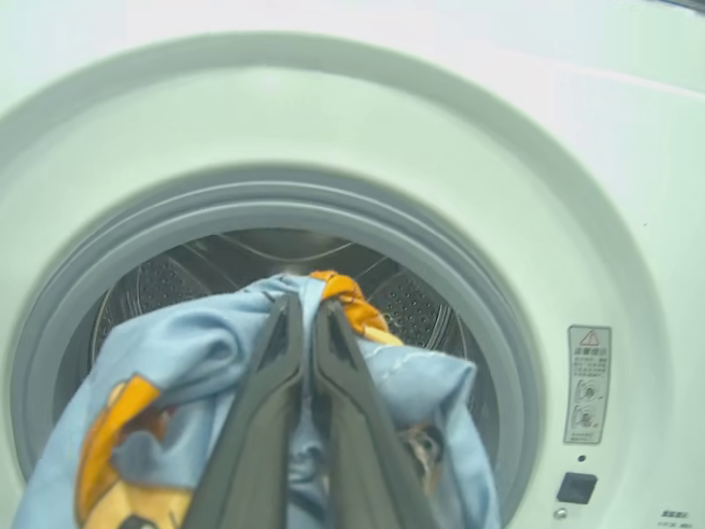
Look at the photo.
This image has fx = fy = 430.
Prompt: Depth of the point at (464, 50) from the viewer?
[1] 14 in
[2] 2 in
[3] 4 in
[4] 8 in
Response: 4

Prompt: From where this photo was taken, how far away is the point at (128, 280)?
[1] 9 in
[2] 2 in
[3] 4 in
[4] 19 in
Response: 1

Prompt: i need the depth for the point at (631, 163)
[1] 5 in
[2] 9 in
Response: 2

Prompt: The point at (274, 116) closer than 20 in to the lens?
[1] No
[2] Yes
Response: 2

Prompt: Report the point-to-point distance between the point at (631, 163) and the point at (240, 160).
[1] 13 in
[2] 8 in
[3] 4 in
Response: 2

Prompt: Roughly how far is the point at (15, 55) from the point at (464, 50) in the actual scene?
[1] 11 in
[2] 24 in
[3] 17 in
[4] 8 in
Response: 4

